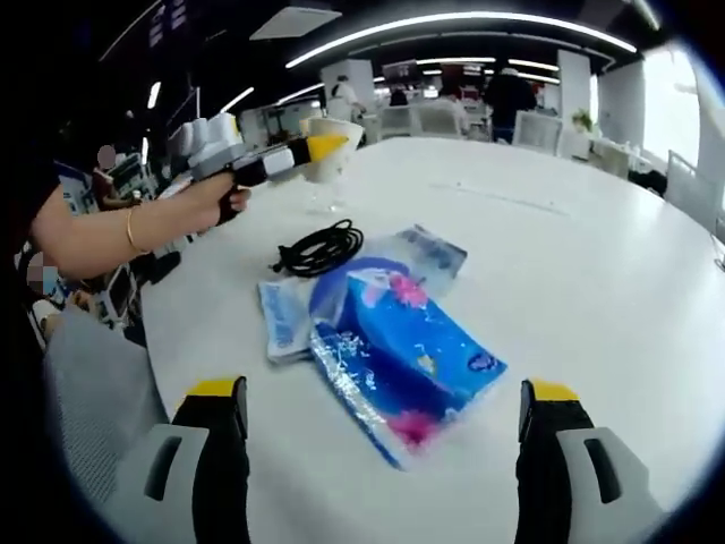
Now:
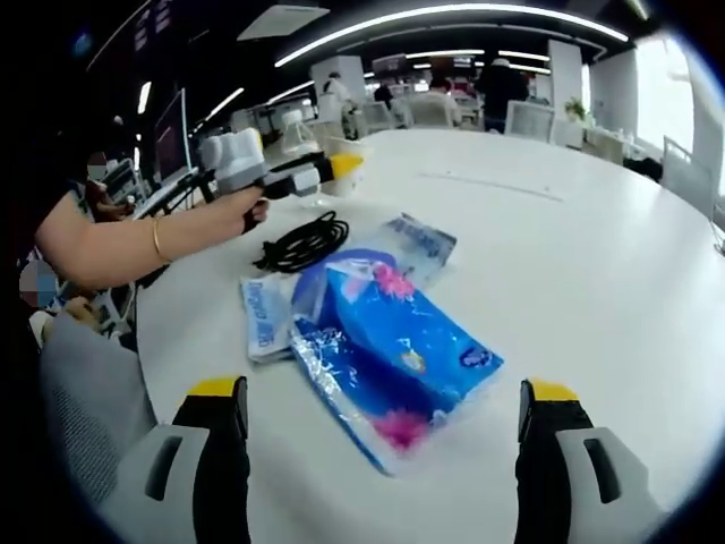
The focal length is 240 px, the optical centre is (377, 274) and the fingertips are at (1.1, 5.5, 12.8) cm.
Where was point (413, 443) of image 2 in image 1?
[424, 440]
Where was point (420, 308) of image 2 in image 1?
[433, 316]
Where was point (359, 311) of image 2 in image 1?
[378, 317]
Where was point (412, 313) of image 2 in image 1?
[425, 320]
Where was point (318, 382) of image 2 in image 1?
[336, 383]
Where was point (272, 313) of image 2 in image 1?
[289, 315]
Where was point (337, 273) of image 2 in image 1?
[357, 281]
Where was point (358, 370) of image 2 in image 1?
[375, 372]
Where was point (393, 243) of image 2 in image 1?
[406, 253]
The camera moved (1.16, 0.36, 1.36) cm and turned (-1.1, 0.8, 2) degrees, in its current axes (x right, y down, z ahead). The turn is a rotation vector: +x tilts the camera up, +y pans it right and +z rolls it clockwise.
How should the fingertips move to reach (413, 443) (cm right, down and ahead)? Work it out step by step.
Same point in image 1: (424, 440)
Lens distortion: too large to triangulate
Estimated depth ≈ 11.7 cm
Right of the camera ≈ 2.1 cm
Down from the camera ≈ 10.2 cm
Offset = (right, down, depth) - fingertips = (2.1, 10.2, 11.7) - (1.1, 5.5, 12.8) = (1.0, 4.7, -1.1) cm
Between the fingers? no
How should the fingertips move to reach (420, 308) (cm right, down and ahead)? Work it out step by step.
Same point in image 1: (433, 316)
Lens distortion: small
With the camera's turn undone = (433, 316) rotated by (1.1, -0.8, -2) degrees = (431, 309)
Parallax in x = 431 - 420 = 11 px
Pixels from centre = 431 - 377 = 54 px
Depth = (focal length × move right - pixels from centre × move ahead) / parallax = (240 × 1.16 - 54 × 1.36) / 11 = (278.4 - 73.44) / 11 = 204.96 / 11 = 18.6 cm
Right of the camera = (x - centre x) × depth / focal length = (420 - 377) × 18.6 / 240 = 3.3 cm
Down from the camera = (y - centre y) × depth / focal length = (308 - 274) × 18.6 / 240 = 2.6 cm
Offset = (right, down, depth) - fingertips = (3.3, 2.6, 18.6) - (1.1, 5.5, 12.8) = (2.2, -2.9, 5.8) cm
Between the fingers? no
